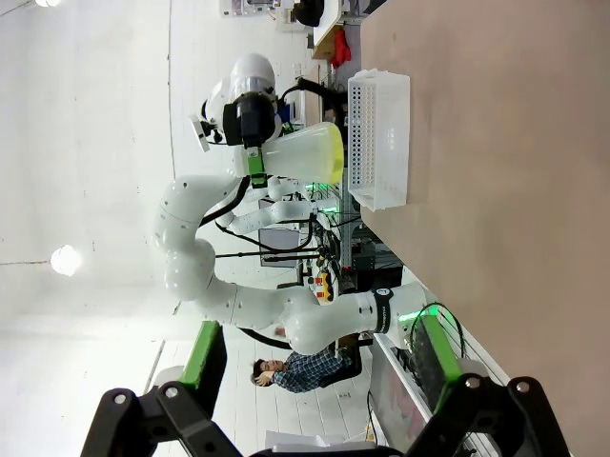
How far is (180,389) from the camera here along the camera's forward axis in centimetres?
10.1

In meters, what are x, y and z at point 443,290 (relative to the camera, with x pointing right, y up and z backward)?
(0.239, -0.100, -0.563)

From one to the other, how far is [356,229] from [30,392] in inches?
141.35

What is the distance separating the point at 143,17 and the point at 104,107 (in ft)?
4.520

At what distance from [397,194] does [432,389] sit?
608mm

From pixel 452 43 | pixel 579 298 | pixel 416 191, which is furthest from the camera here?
pixel 416 191

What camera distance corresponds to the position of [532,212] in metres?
0.340

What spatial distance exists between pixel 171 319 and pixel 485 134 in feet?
14.033

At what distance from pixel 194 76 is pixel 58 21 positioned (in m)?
2.481

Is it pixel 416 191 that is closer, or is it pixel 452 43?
pixel 452 43

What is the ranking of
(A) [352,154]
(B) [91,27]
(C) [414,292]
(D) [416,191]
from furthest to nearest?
(B) [91,27], (C) [414,292], (A) [352,154], (D) [416,191]

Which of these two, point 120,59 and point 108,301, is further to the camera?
point 108,301

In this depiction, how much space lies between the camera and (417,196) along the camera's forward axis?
64.8cm

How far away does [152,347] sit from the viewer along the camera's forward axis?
3.491 metres

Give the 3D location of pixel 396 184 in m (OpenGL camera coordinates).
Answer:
(0.185, 0.101, -0.684)

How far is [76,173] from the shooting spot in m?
4.208

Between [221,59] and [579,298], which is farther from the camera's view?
[221,59]

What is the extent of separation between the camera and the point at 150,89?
4.098 m

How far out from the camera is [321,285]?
2.119 meters

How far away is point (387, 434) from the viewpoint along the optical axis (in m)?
1.050

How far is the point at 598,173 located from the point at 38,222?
6.004m

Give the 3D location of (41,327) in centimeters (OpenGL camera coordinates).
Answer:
(-355.6, -125.5, -354.1)

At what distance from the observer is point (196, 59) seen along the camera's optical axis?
410.9 cm
